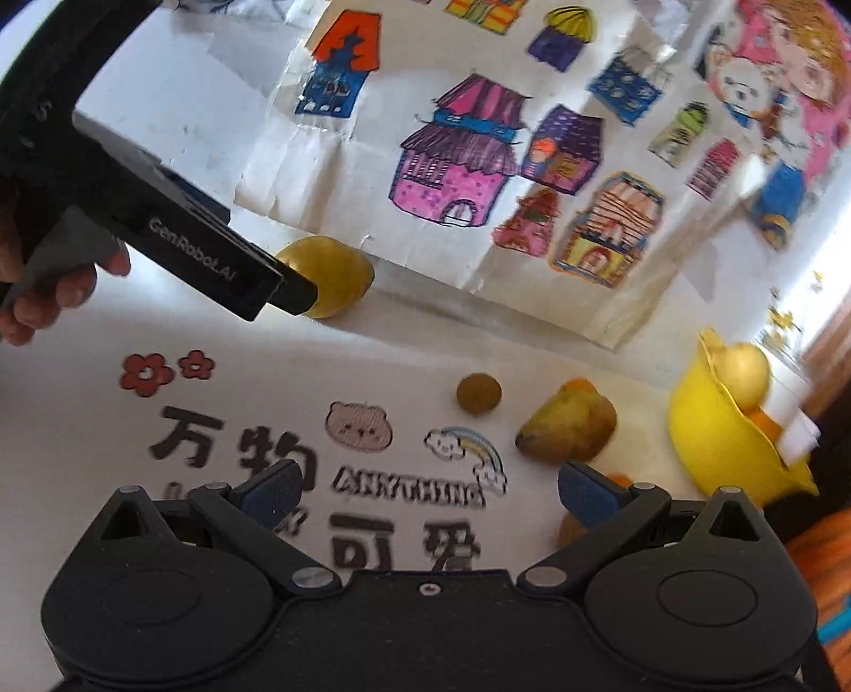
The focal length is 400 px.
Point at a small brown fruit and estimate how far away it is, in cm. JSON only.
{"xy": [478, 393], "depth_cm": 25.7}
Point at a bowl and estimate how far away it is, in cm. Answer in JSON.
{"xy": [712, 442], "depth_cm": 28.6}
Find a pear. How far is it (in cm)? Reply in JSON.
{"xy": [340, 271], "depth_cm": 23.9}
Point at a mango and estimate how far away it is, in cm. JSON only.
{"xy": [569, 431], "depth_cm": 23.7}
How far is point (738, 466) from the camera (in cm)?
26.3
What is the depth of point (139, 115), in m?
0.18
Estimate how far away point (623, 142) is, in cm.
23.5
